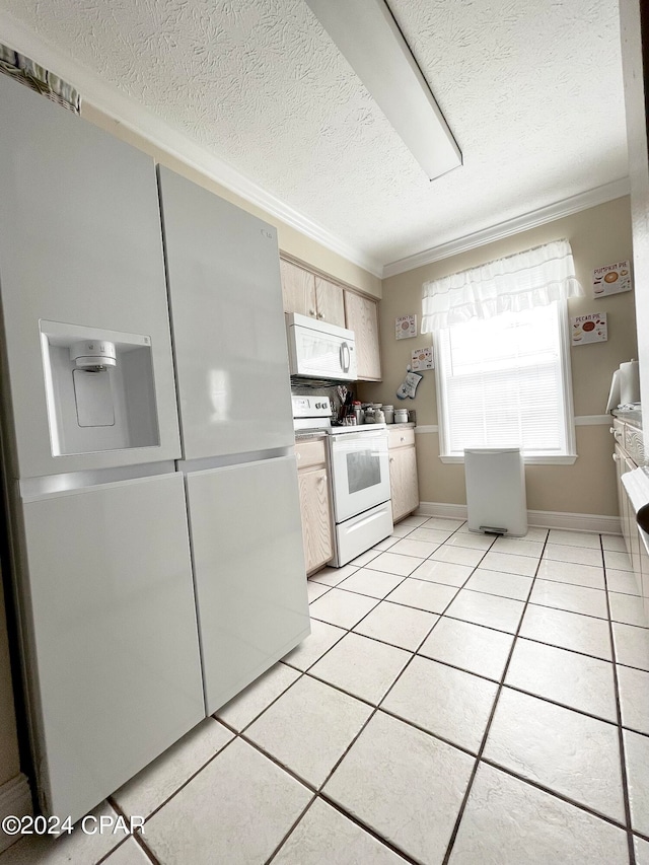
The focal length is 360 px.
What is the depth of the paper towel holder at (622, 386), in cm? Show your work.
Edge pixels: (637, 360), (607, 413)
Actual size ≈ 36.4 cm
Apparent size = √((637 − 607)² + (413 − 360)²) = 61 px
Distance from the camera = focal length × actual size ÷ apparent size = 360 × 36.4 ÷ 61 = 214.8 cm
